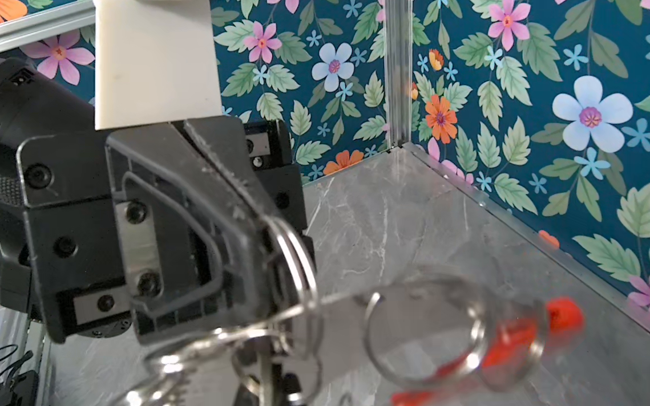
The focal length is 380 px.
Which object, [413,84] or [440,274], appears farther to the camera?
[413,84]

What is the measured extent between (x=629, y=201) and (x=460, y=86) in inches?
10.86

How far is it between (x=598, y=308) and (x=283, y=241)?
56.6cm

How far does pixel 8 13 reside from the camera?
45.7 cm

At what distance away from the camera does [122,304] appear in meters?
0.138

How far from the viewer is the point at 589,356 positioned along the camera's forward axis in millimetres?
482

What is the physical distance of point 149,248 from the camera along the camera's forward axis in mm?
119

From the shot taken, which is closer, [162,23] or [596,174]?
[162,23]

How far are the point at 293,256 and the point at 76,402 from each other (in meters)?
0.572

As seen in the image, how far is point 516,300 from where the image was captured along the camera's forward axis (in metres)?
0.540

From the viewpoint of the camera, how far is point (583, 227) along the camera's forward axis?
572 millimetres

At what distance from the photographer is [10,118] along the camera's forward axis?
166 millimetres

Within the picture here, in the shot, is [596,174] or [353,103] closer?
[596,174]

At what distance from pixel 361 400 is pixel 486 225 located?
1.058ft

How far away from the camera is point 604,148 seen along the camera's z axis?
0.507 m

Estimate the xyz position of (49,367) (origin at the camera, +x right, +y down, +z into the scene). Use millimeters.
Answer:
(-402, 225, 520)

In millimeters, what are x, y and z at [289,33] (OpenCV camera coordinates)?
(-64, -283, 663)

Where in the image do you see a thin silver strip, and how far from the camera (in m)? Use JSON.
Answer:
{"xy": [265, 378], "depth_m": 0.076}
